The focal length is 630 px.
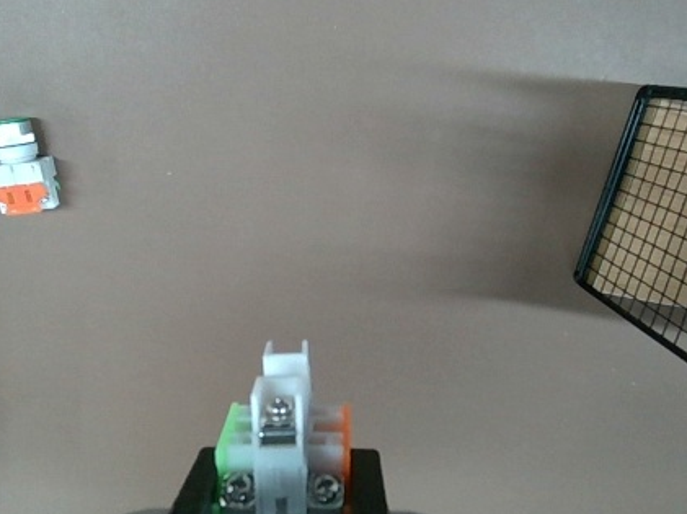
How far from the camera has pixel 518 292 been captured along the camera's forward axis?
0.512m

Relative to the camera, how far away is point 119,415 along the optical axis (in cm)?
50.7

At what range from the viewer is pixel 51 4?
41.2 cm

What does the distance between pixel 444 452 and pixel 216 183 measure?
30.3cm

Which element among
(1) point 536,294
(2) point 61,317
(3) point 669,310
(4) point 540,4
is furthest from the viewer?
(1) point 536,294

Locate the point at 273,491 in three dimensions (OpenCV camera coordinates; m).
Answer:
(-0.015, 0.049, 0.131)

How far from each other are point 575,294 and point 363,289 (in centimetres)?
17.5

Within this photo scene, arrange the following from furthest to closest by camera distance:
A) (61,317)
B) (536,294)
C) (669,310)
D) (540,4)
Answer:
(536,294), (61,317), (540,4), (669,310)

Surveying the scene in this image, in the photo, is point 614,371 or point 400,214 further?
point 614,371

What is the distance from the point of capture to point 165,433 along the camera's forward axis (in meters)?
0.517

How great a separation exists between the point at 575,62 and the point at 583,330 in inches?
8.46

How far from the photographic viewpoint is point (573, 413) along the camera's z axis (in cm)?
55.3

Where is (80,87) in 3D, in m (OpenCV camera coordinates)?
(-0.181, -0.117, 0.430)

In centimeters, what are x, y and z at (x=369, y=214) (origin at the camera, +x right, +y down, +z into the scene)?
(1.9, -3.2, 47.9)

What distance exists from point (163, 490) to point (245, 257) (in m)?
0.222

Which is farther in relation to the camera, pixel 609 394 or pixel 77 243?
pixel 609 394

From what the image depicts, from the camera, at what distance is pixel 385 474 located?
55.2cm

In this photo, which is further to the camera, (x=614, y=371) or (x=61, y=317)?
(x=614, y=371)

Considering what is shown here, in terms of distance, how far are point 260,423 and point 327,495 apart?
0.021 meters

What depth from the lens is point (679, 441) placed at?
1.883 feet

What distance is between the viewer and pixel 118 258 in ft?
1.538

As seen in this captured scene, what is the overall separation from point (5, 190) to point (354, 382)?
0.298m

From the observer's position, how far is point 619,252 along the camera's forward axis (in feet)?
1.573
